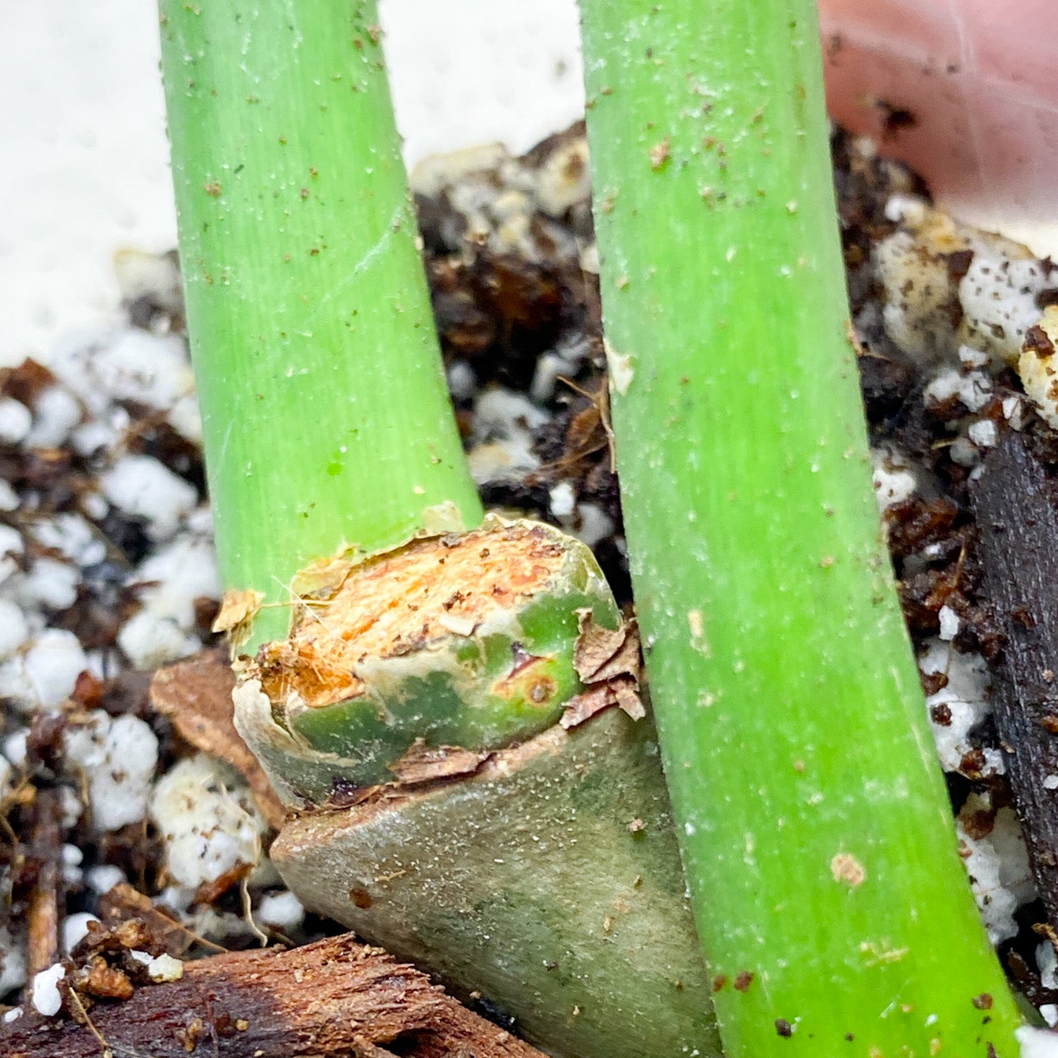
How long is the brown twig @ (44, 885) from one end to the other?

11 millimetres

What's the spatial distance between the dark bark piece @ (212, 719) and the brown twig @ (44, 885)?

14 millimetres

